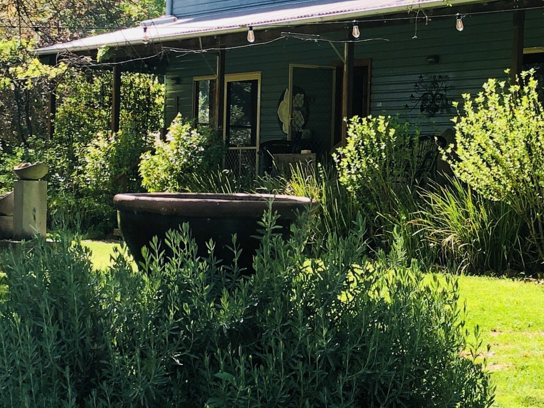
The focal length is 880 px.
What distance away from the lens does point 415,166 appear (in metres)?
11.7

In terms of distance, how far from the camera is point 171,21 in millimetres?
18962

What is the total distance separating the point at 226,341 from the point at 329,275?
60 centimetres

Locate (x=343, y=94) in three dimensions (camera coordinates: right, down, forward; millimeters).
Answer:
(1063, -1633, 13054)

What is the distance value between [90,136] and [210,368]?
15.5 meters

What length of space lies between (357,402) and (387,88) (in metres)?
11.8

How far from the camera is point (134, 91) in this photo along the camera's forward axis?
2042 cm

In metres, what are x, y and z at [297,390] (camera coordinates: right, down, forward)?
(0.12, 0.87, 4.15)

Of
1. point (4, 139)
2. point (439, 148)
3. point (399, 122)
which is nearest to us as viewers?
point (439, 148)

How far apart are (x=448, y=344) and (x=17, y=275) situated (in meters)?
2.16

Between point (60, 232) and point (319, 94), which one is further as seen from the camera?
point (319, 94)

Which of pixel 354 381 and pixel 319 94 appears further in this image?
pixel 319 94

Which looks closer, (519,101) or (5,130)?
(519,101)

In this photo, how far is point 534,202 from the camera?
33.0 ft

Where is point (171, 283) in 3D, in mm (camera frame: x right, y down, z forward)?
(-503, 399, 4470)

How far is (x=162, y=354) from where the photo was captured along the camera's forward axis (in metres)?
4.24

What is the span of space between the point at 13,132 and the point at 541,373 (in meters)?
17.5

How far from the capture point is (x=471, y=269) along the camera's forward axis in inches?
410

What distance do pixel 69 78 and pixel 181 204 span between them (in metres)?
16.8

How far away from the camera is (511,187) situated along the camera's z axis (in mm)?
10148

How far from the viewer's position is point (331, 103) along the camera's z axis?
56.8 ft

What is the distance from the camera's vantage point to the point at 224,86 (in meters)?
15.8

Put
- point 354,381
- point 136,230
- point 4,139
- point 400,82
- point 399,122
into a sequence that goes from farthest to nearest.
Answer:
point 4,139, point 400,82, point 399,122, point 136,230, point 354,381
